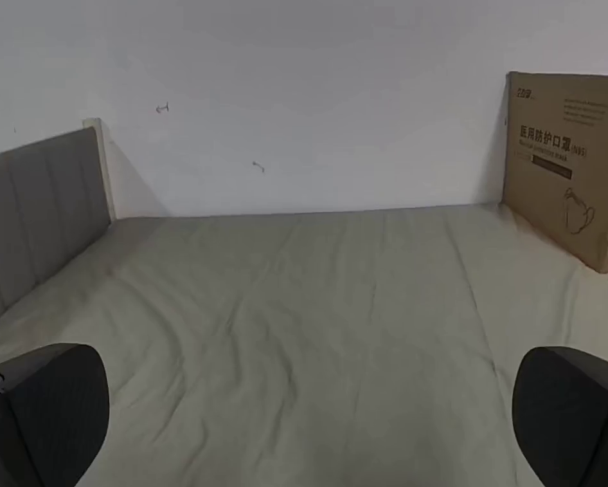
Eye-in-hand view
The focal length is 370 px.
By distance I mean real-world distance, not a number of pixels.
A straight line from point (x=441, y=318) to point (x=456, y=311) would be 39 mm long.
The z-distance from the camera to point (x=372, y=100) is 1148 mm.
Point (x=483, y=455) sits 405 mm from the camera.
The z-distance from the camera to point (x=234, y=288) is 835 mm.
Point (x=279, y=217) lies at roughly 1237 mm from the camera.
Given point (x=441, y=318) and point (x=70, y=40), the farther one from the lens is point (x=70, y=40).
